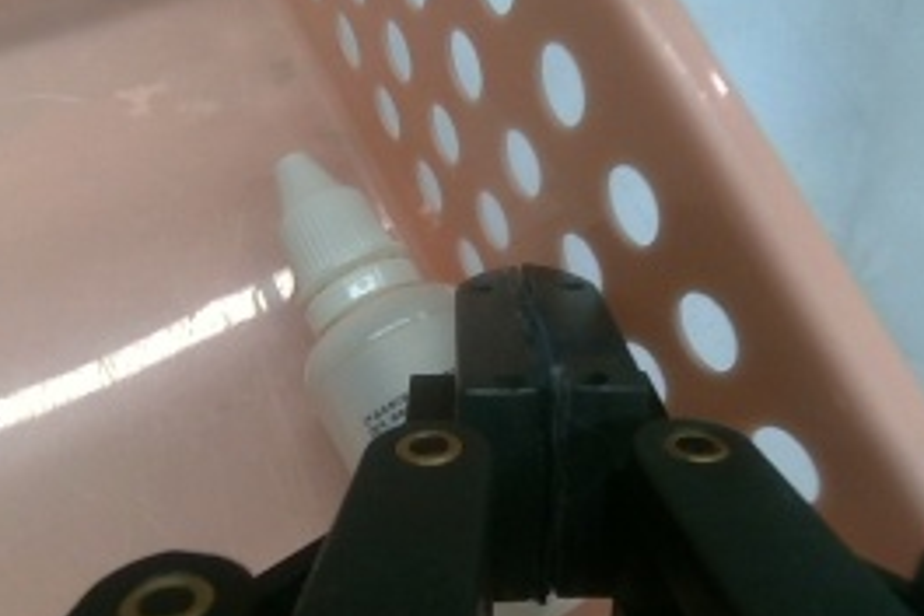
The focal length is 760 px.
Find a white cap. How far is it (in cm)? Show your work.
Location: (337, 239)
Edge pixels: (289, 250), (369, 208)
Span in the image = sqrt((369 - 289)^2 + (250 - 208)^2) = 90 px
Real span: about 1.5 cm
Depth = focal length * real span / span in the image = 760 * 1.5 / 90 = 12.7 cm
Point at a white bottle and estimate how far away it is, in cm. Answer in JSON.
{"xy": [379, 313], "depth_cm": 11.2}
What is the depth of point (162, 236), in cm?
13.7
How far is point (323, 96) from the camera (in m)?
0.15
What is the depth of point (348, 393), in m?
0.11
